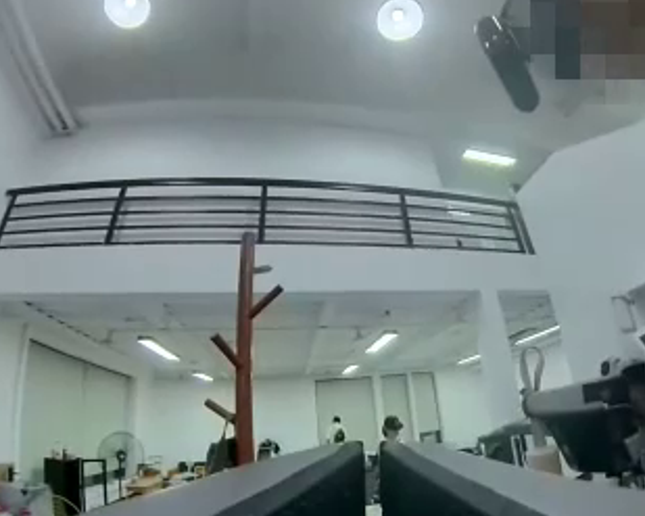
Operator: I want the one farther from the camera, the surface at <182, 76> or the surface at <274, 209>.
Robot: The surface at <182, 76>
Operator: Which is closer to where the photo was taken from, the surface at <120, 423> or the surface at <282, 5>?
Robot: The surface at <282, 5>
Operator: i need the depth for the black balcony railing located at <264, 214>
(Unit: m) No need to be exact.
Robot: 3.2 meters
Operator: Depth ordering question: the surface at <216, 147> in front of the surface at <449, 295> relative to the camera? Reply YES or NO.
Robot: NO
